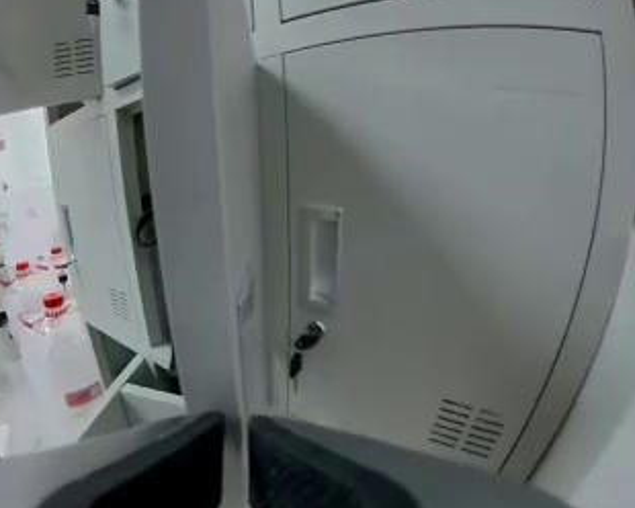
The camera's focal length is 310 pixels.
The segment joining the surface at x=123, y=332 and the surface at x=427, y=224 has a length of 0.585 m.
Along the camera's viewing axis, the surface at x=128, y=345 is 0.539 m out.
From the viewpoint of this photo, the surface at x=91, y=64 is 0.363 m away.
The estimated depth of the surface at x=386, y=35 from the camera is 0.229 m.
Looking through the camera, the surface at x=123, y=332 is about 0.536 m away.
A string stretched from the surface at x=101, y=23 to the surface at x=128, y=345 would measure 0.592 m.
From the surface at x=386, y=35 to the surface at x=91, y=64 it is 0.446 m.
